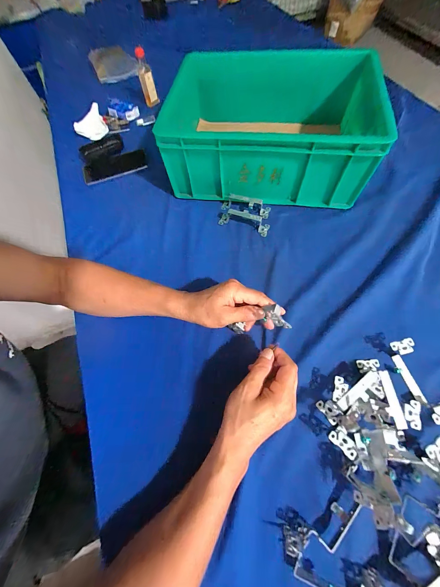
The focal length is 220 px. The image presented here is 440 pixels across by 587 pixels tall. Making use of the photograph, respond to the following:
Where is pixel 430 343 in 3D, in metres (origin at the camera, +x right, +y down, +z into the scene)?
(0.332, 0.078, 0.352)

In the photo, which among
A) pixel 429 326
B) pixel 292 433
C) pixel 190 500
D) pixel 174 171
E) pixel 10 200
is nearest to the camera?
pixel 190 500

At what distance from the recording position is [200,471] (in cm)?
26.2

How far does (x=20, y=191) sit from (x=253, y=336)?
1.03 meters

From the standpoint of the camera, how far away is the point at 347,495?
0.28 meters

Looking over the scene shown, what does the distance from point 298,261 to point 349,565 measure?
0.41 m

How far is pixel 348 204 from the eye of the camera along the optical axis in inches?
18.16

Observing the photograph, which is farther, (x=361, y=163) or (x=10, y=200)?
(x=10, y=200)

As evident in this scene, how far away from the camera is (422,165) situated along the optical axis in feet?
1.65

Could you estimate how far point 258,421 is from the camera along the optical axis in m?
0.26

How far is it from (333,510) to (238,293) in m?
0.29

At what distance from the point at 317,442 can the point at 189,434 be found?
0.594 feet

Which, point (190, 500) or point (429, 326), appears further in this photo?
point (429, 326)

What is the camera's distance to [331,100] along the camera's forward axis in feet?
1.74

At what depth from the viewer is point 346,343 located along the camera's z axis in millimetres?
360

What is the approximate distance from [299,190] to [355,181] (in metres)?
0.10

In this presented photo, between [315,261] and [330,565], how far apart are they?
418mm

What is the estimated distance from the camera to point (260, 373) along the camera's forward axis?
284 mm

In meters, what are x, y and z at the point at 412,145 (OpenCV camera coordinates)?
(0.458, -0.351, 0.530)

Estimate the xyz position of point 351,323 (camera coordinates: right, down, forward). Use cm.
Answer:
(21.9, 5.1, 37.3)

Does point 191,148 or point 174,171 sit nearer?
point 191,148

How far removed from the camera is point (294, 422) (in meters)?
0.32

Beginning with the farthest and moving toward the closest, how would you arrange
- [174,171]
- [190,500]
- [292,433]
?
[174,171] → [292,433] → [190,500]
